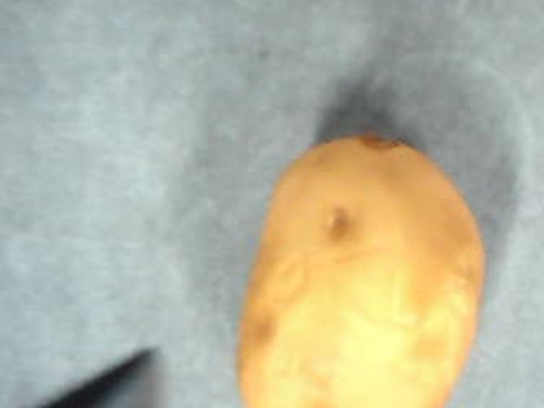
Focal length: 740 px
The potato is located 3.1 centimeters from the end effector's fingertips.
